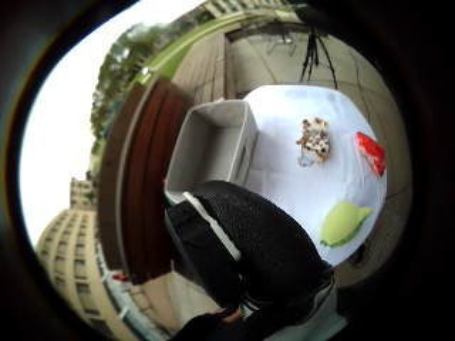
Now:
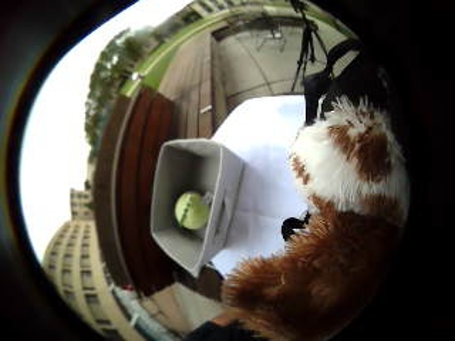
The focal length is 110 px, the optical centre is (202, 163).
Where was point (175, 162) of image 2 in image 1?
[198, 128]
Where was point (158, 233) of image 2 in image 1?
[172, 191]
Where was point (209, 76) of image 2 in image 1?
[223, 72]
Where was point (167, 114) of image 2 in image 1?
[180, 104]
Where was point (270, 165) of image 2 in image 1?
[280, 132]
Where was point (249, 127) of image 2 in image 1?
[262, 105]
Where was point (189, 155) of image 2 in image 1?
[210, 124]
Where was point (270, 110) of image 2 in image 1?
[279, 94]
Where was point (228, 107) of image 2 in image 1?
hidden
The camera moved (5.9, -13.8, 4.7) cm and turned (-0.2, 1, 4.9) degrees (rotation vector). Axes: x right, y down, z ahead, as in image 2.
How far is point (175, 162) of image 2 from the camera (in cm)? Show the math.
Match in image 1: (198, 128)
Lens distortion: small
Without the rotation = (198, 128) rotated by (0.2, -1, -4.9) degrees = (193, 128)
Parallax in y = 128 - 162 = -34 px
Pixels from centre = 128 - 163 = -35 px
Depth = (focal length × move down - pixels from centre × move ahead) / parallax = (110 × (-13.8) - (-35) × 4.7) / (-34) = (-1518 - (-164.5)) / (-34) = -1353.5 / (-34) = 39.8 cm
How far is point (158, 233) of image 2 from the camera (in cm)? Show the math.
Match in image 1: (172, 191)
Lens distortion: too large to triangulate
Estimated depth ≈ 35.5 cm
